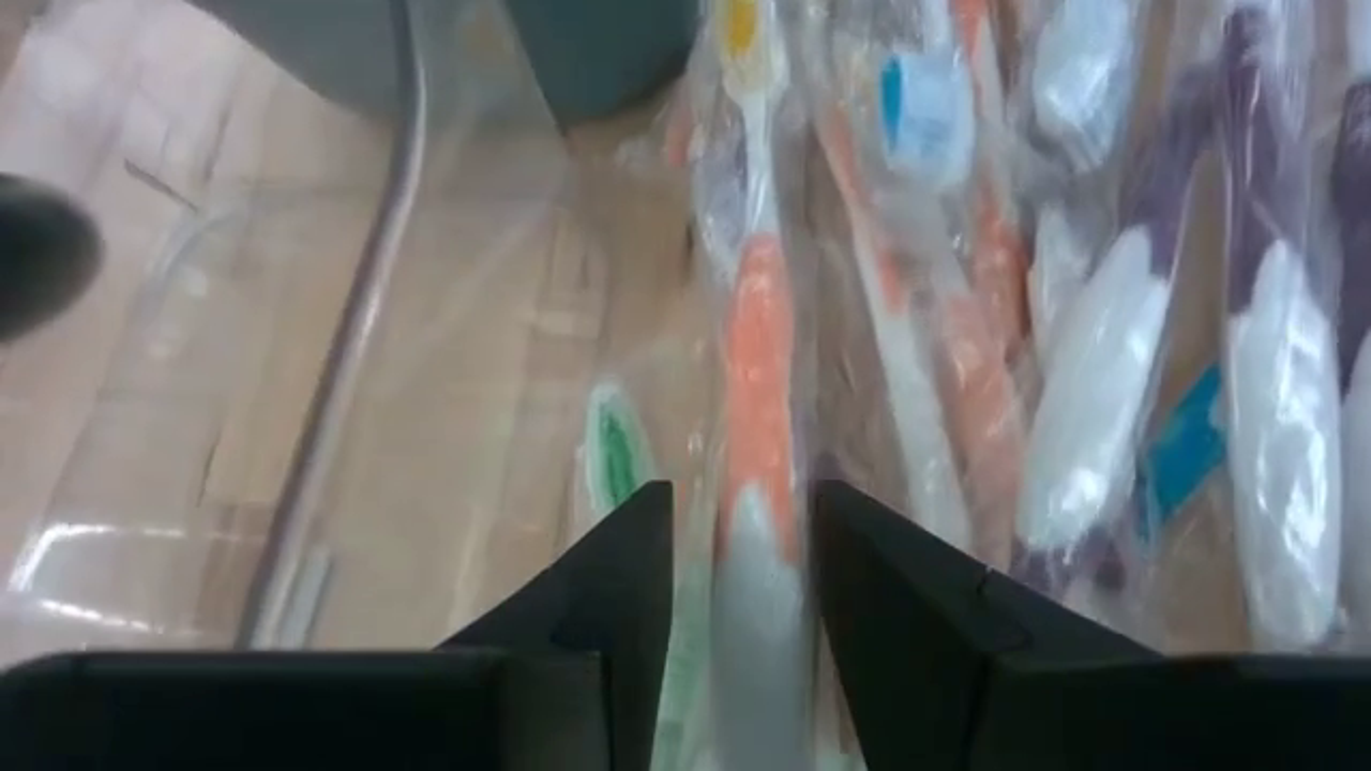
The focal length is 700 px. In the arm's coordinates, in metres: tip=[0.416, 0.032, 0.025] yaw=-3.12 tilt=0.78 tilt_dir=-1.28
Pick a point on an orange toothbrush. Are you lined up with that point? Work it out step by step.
Orange toothbrush: at (755, 397)
Where the gripper would land if lowered straight down: (754, 513)
Offset right in the picture ≈ 0.002 m
Offset up in the picture ≈ 0.017 m
Picture right, in the arm's axes = (cos(yaw), sin(yaw)) = (cos(-3.12), sin(-3.12)) = (-1.000, -0.022)
Picture up, in the arm's axes = (-sin(yaw), cos(yaw)) = (0.022, -1.000)
Move = offset right · picture right + offset up · picture up = 0.002 · (-1.000, -0.022) + 0.017 · (0.022, -1.000) = (-0.002, -0.017) m
New position = tip + move = (0.416, 0.032) + (-0.002, -0.017) = (0.414, 0.015) m
Distance to move = √((-0.002)² + (-0.017)²) = 0.017 m
Lined up (within 0.02 m)? 0.017 < 0.02, so yes
